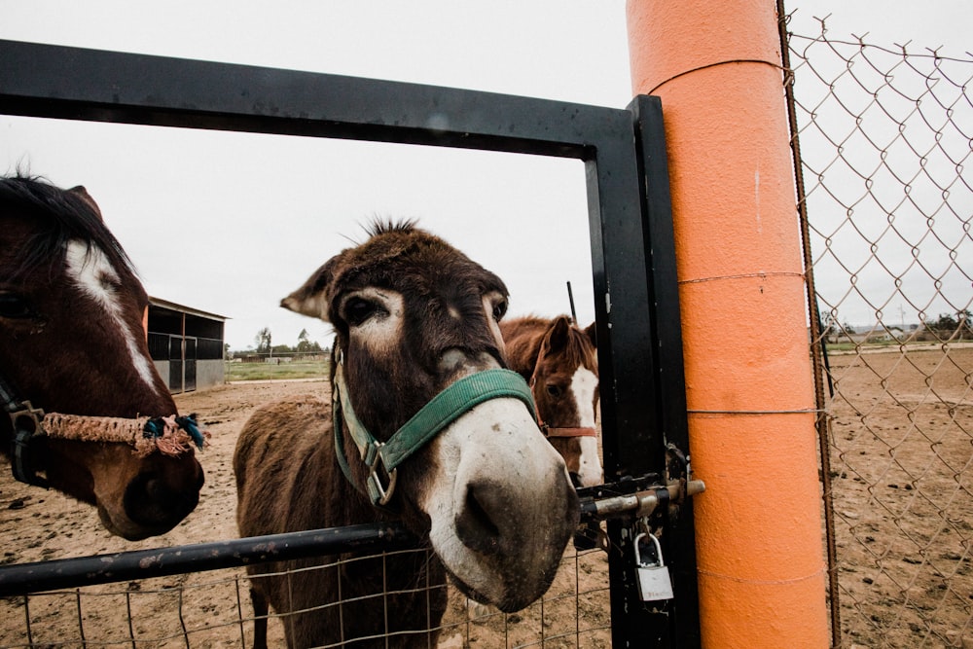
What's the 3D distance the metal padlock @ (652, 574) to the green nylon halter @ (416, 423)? 32.1 centimeters
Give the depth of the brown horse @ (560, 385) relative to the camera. 167.8 centimeters
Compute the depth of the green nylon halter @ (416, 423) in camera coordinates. 61.4 centimeters
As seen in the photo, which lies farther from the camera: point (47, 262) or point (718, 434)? Point (47, 262)
